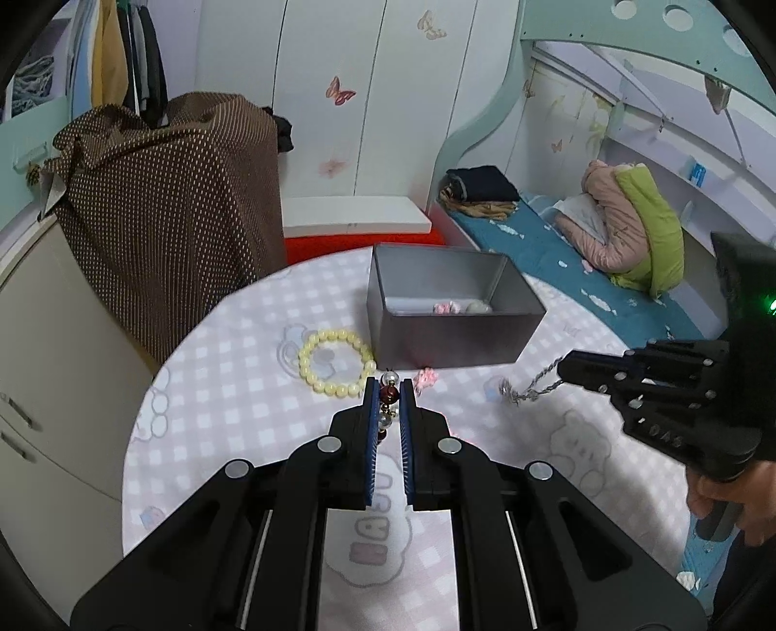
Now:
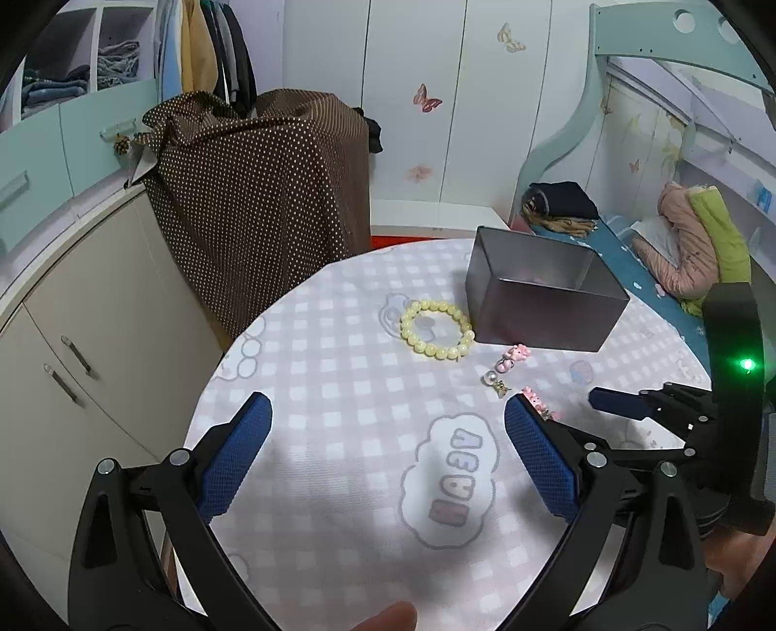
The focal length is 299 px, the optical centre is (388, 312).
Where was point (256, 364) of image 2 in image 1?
[167, 421]
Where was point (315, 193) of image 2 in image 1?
[219, 208]
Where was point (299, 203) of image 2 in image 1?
[204, 220]
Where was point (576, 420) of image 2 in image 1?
[493, 444]
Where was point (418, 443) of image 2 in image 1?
hidden
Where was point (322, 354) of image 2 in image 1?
[225, 404]
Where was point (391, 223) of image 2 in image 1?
[304, 222]
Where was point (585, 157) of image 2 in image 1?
[505, 139]
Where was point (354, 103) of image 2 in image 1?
[264, 100]
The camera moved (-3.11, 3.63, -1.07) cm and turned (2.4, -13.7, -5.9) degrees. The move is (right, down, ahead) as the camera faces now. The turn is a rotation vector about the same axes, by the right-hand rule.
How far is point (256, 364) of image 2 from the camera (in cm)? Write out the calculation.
Match in image 1: (167, 421)
Lens distortion: too large to triangulate
Estimated depth ≈ 22.1 cm
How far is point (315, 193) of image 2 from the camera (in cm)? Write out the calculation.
Match in image 1: (219, 208)
Lens distortion: too large to triangulate
Estimated depth ≈ 57.2 cm
